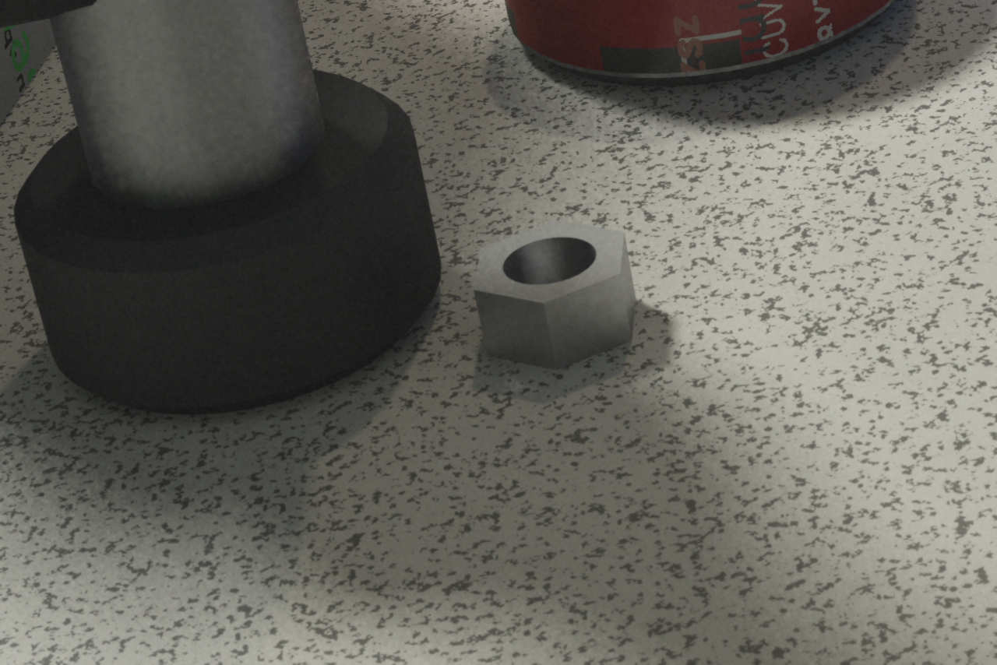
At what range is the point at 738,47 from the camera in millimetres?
637

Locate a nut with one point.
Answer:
[555,294]

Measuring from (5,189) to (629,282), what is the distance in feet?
0.505

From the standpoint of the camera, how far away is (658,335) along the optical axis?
564 mm

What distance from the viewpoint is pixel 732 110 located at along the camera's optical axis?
0.634m

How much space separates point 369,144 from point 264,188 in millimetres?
21

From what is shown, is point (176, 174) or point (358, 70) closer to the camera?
point (176, 174)

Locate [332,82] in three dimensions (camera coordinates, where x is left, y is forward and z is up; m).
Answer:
(0.030, 0.593, 0.046)

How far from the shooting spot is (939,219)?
22.93 inches

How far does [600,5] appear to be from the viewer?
63.9 cm

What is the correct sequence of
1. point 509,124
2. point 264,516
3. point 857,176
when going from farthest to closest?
point 509,124 > point 857,176 > point 264,516

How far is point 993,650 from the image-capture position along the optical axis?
47.0 centimetres

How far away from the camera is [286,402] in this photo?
1.858 feet

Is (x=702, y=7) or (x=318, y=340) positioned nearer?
(x=318, y=340)

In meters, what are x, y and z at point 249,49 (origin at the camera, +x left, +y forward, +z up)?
(0.042, 0.550, 0.048)

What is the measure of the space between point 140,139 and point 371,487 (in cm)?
7.3

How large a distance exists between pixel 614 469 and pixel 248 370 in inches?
2.75

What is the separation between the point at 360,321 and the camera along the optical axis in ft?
1.848
